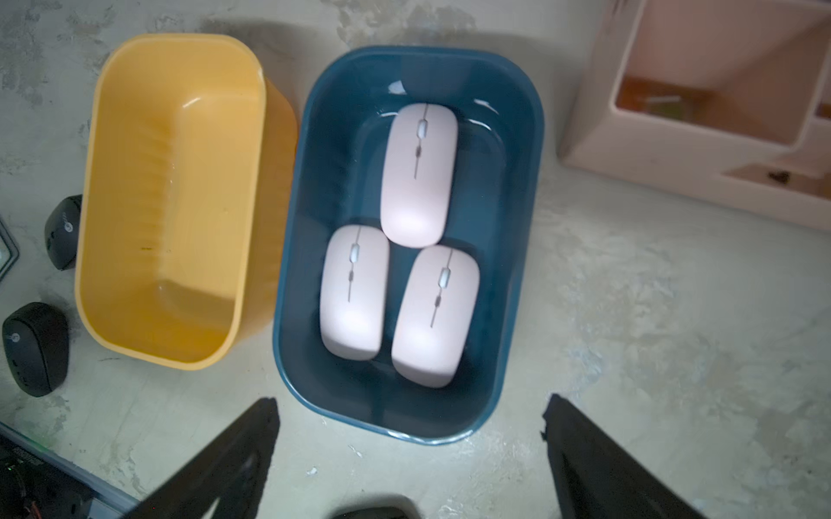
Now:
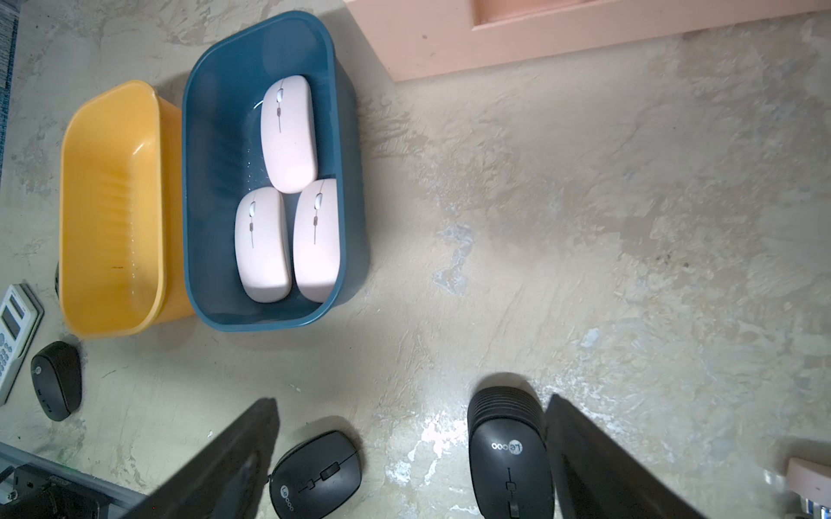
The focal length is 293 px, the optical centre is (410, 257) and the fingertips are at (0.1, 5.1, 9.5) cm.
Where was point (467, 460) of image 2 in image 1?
out of view
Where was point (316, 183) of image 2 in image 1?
[440, 249]
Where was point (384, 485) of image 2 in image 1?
out of view
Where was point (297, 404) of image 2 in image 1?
[354, 467]
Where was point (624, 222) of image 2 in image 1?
[765, 412]
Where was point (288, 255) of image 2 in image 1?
[384, 320]
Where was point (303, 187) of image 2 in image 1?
[421, 246]
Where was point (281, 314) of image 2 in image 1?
[368, 385]
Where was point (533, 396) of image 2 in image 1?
out of view
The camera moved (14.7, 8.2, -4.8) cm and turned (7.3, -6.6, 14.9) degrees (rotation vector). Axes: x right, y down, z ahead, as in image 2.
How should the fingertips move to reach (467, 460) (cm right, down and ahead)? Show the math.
In image 1: out of view, so can't triangulate
Depth by eye ~ 24.5 cm
Right of the camera ~ 4.8 cm
Down from the camera ~ 15.9 cm
Offset = (right, down, depth) - fingertips = (4.8, 15.9, 24.5) - (0.1, 5.1, 9.5) = (4.7, 10.8, 15.0) cm
Between the fingers? no
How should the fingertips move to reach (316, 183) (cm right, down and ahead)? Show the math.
In image 1: (440, 249)
Lens distortion: small
Corrected for the turn = (440, 249) rotated by (-7.3, 6.6, -14.9) degrees = (476, 274)
Parallax in x = 476 - 316 = 160 px
Pixels from centre = 476 - 410 = 66 px
Depth = (focal length * move right - pixels from centre * move ahead) / parallax = (293 * 14.7 - 66 * (-4.8)) / 160 = (4307.1 - (-316.8)) / 160 = 4623.9 / 160 = 28.9 cm
Right of the camera ~ -9.3 cm
Down from the camera ~ -6.9 cm
Offset = (right, down, depth) - fingertips = (-9.3, -6.9, 28.9) - (0.1, 5.1, 9.5) = (-9.4, -12.0, 19.4) cm
Between the fingers? no
